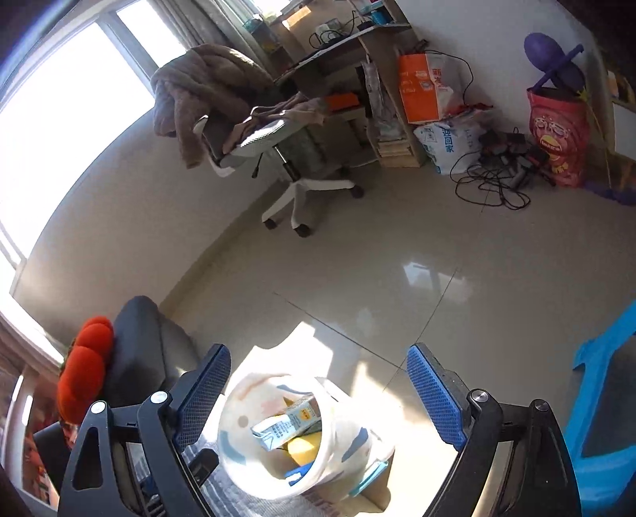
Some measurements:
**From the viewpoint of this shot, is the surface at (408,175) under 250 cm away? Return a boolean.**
True

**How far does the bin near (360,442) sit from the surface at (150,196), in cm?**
Roughly 152.6 cm.

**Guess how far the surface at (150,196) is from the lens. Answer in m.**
Roughly 1.133 m.

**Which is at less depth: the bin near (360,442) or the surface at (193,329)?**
The bin near (360,442).

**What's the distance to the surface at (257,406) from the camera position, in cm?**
Roughly 35.0 cm.

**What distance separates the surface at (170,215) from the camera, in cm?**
Roughly 125.4 cm.

